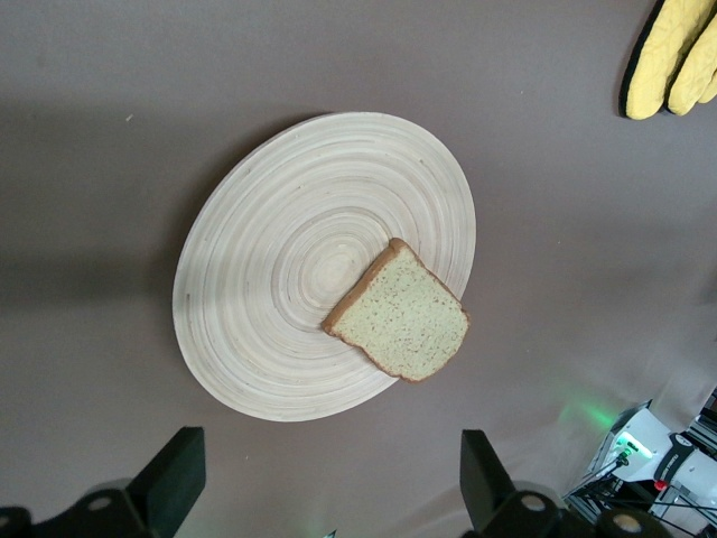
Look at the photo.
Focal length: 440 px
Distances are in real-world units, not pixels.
### Please estimate how far pixel 319,101 lies from pixel 95,433. Tell me briefly.
roughly 337 mm

### I'm trying to tell which is farther from the camera, pixel 127,34 or pixel 623,232. Tell me briefly.
Pixel 623,232, by depth.

### Work out how much farther pixel 608,438 lies from the camera than pixel 139,346 does. Tell me briefly.
Close to 753 mm.

### How distant is pixel 623,232 from pixel 608,438? Tell me briefly.
It comes to 680 mm.

### Which of pixel 95,433 and pixel 383,521 is the camera farther from? Tell me briefly.
I'd go with pixel 383,521.

### From where this photo was taken, how far away is pixel 319,101? Tell me briefly.
Close to 349 mm.

